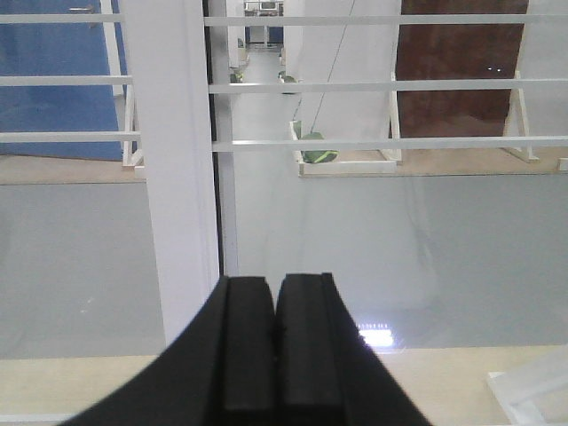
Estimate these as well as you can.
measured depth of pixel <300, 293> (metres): 0.101
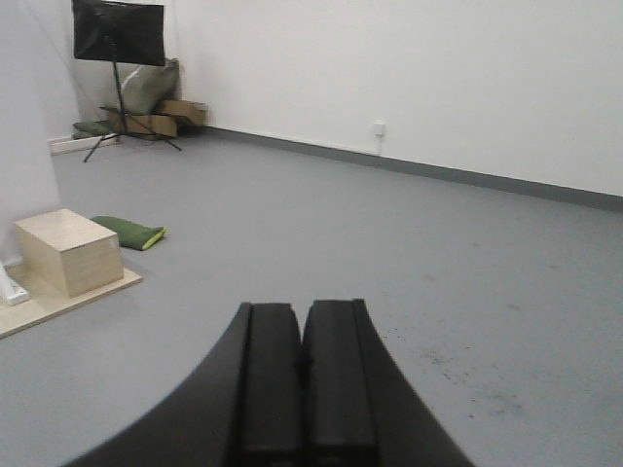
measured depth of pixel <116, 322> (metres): 1.861
